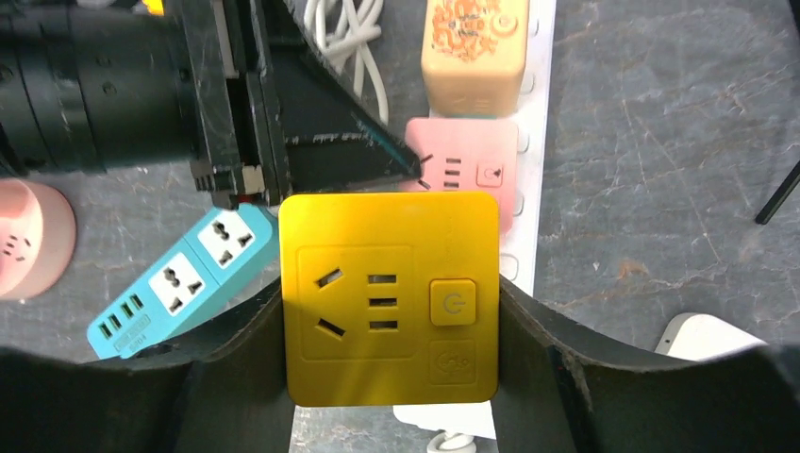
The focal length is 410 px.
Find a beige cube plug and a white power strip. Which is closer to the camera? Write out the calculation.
Beige cube plug: pixel (475, 28), depth ~ 22.1 cm
White power strip: pixel (465, 419), depth ~ 24.7 cm
Compare the depths: 22.1 < 24.7
Answer: beige cube plug
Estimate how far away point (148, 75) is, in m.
0.134
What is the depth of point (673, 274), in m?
0.268
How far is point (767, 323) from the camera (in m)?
0.256
